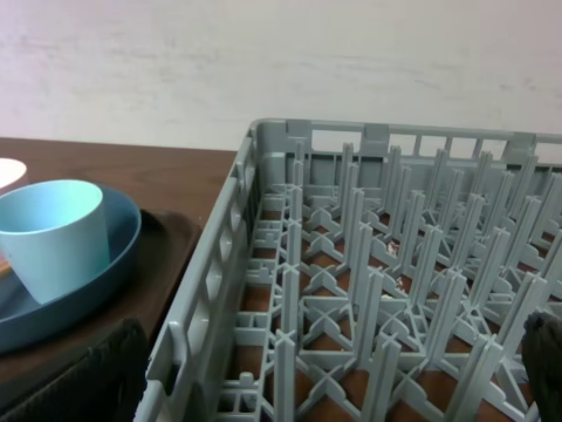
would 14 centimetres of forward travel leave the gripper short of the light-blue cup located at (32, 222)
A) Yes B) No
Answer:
A) Yes
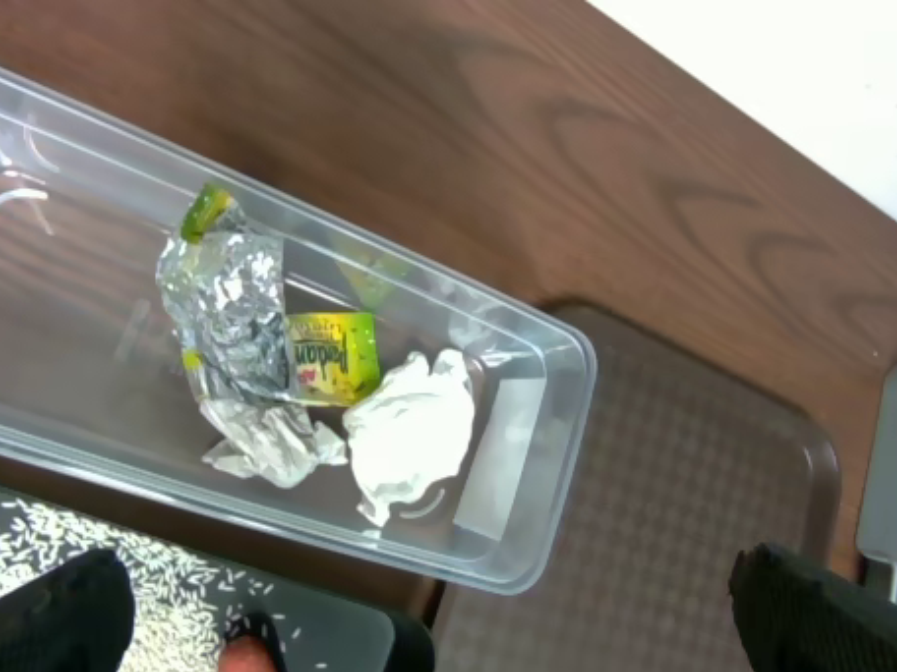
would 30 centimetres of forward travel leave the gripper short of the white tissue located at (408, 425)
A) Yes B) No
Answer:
B) No
